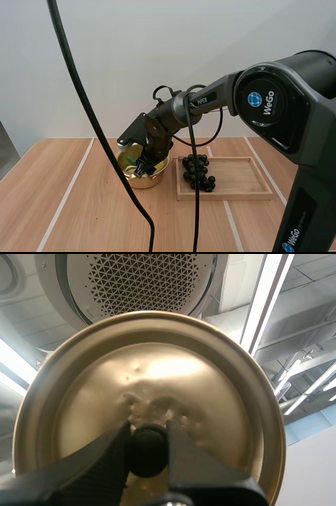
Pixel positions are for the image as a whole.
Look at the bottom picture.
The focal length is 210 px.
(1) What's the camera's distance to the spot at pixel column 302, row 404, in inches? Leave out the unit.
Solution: 239.2
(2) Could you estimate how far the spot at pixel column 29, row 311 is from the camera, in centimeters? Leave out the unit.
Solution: 216.0
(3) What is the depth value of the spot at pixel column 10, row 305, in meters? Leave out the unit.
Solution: 2.054
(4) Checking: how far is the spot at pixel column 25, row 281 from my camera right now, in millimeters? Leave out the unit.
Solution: 1114
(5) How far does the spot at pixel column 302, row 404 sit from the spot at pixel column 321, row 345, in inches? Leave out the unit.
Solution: 121.9
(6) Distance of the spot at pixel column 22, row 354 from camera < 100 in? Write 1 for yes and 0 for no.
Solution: 1
